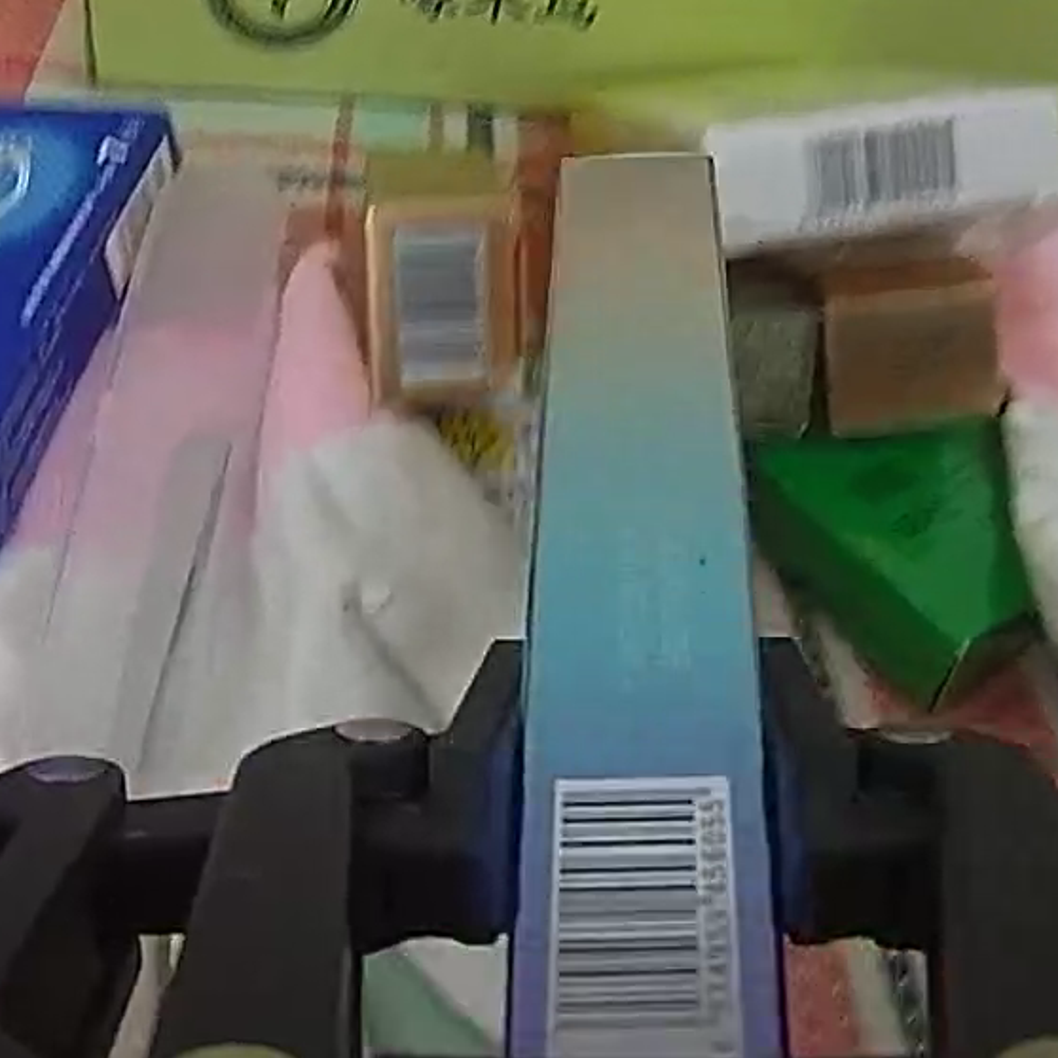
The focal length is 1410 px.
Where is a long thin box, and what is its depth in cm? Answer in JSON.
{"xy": [639, 956], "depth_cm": 9.3}
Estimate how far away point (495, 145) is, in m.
0.335
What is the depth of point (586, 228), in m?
0.171
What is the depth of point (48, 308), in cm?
23.6
